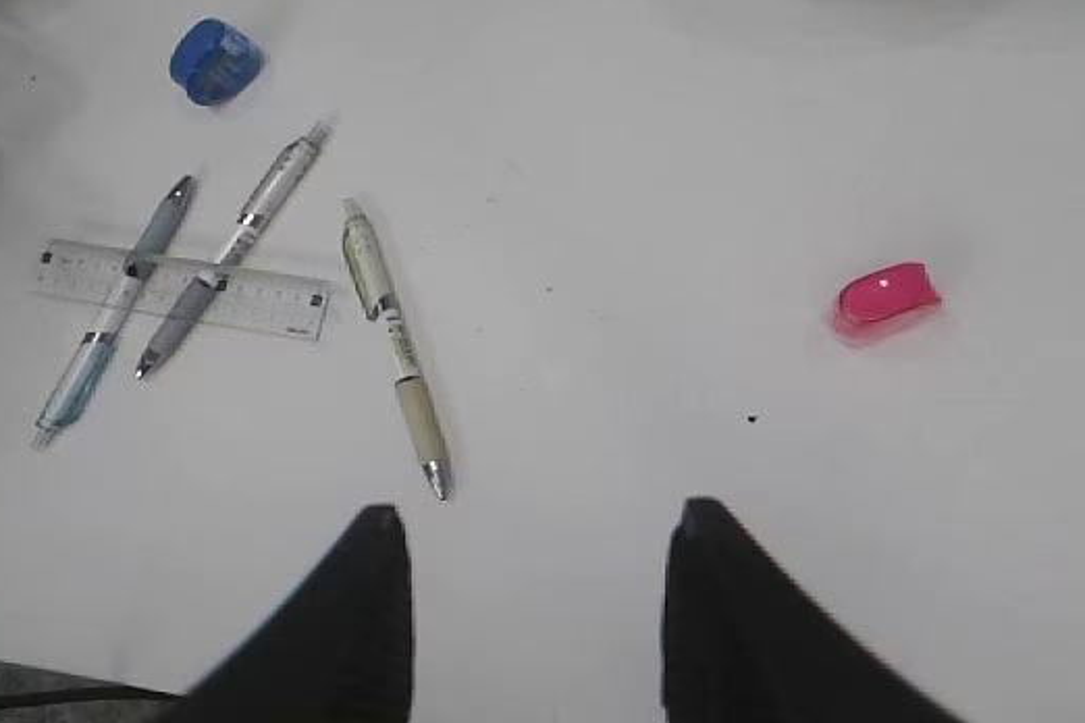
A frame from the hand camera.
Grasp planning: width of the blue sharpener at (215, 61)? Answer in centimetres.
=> 3.9 cm
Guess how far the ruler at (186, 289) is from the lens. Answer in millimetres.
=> 486 mm
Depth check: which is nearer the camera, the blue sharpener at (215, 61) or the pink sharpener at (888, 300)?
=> The pink sharpener
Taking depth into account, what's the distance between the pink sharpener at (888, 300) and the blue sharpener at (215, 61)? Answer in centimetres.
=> 32.7 cm
